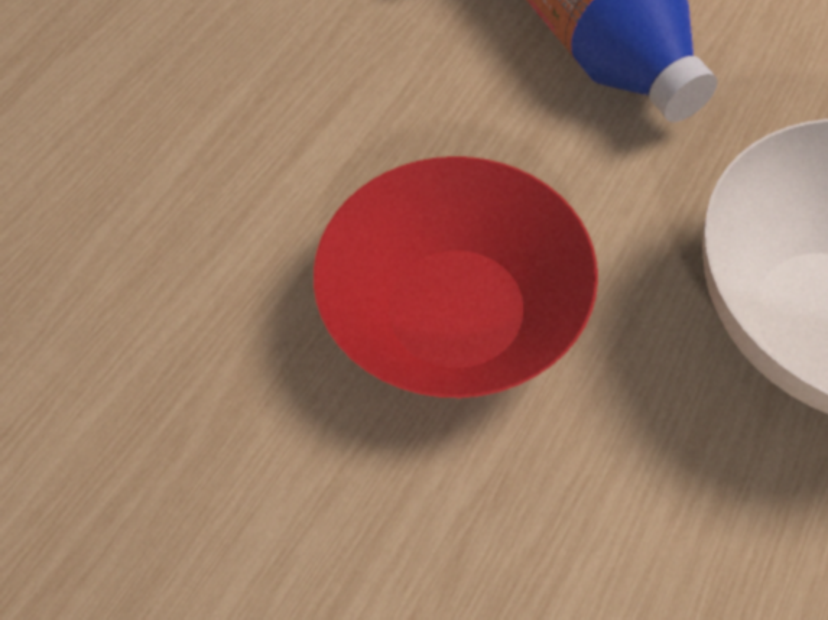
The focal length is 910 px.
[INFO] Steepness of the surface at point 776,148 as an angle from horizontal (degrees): 78
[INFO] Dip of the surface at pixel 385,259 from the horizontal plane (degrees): 50
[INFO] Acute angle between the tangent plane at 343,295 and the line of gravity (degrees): 39
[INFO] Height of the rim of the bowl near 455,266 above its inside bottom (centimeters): 3.4
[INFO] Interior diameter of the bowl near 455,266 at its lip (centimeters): 11.6
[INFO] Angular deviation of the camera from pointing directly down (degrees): 30
